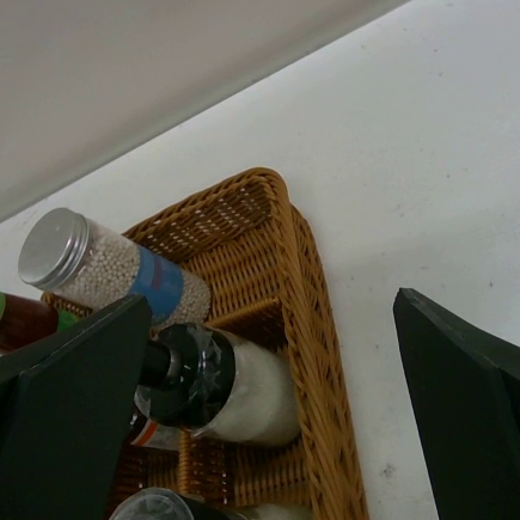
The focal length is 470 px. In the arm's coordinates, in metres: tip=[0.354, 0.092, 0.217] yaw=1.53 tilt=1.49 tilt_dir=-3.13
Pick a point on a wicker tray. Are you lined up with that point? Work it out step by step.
Wicker tray: at (238, 233)
Where the gripper would land if lowered vertically: (447, 423)
Gap right in the picture ≈ -0.149 m
Gap up in the picture ≈ 0.183 m
Picture right, in the arm's axes = (cos(yaw), sin(yaw)) = (cos(1.53), sin(1.53)) = (0.041, 0.999)
Picture up, in the arm's axes = (-sin(yaw), cos(yaw)) = (-0.999, 0.041)
Move = gap right × picture right + gap up × picture up = -0.149 × (0.041, 0.999) + 0.183 × (-0.999, 0.041) = (-0.189, -0.141) m
Goal = tip + move = (0.354, 0.092) + (-0.189, -0.141) = (0.165, -0.049) m
Length of the move = √((-0.189)² + (-0.141)²) = 0.236 m
Lined up (within 0.02 m)? 0.236 ≥ 0.02, so no
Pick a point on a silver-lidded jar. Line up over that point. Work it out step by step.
Silver-lidded jar: at (75, 260)
Where the gripper would land if lowered vertically: (447, 423)
Gap right in the picture ≈ -0.182 m
Gap up in the picture ≈ 0.099 m
Picture right, in the arm's axes = (cos(yaw), sin(yaw)) = (cos(1.53), sin(1.53)) = (0.041, 0.999)
Picture up, in the arm's axes = (-sin(yaw), cos(yaw)) = (-0.999, 0.041)
Move = gap right × picture right + gap up × picture up = -0.182 × (0.041, 0.999) + 0.099 × (-0.999, 0.041) = (-0.106, -0.178) m
Goal = tip + move = (0.354, 0.092) + (-0.106, -0.178) = (0.248, -0.086) m
Length of the move = √((-0.106)² + (-0.178)²) = 0.207 m
Lined up already (within 0.02 m)? 0.207 ≥ 0.02, so no
